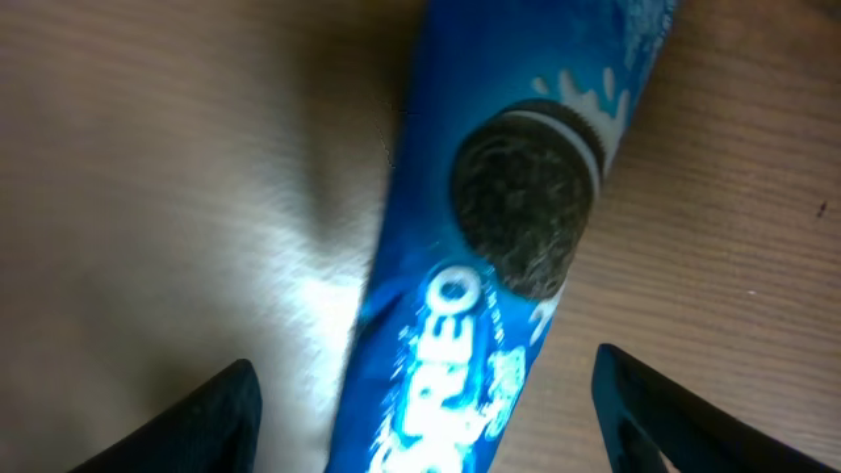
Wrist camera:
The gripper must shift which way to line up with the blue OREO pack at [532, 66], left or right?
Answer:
Right, as far as I can tell.
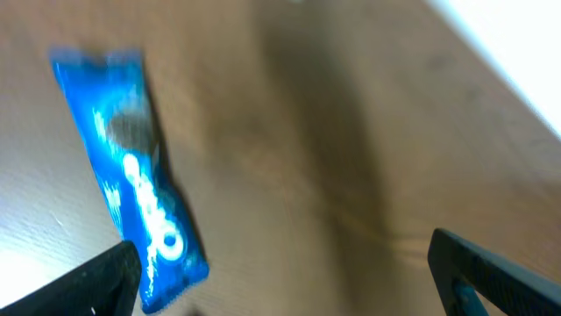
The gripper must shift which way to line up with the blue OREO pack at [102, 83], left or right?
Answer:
Left, as far as I can tell.
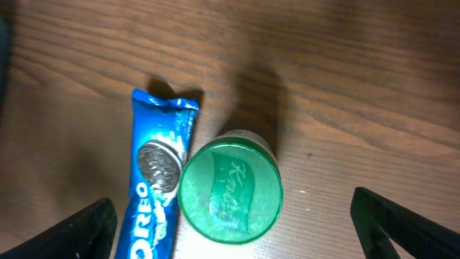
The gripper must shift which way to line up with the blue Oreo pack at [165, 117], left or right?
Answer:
Left, as far as I can tell.
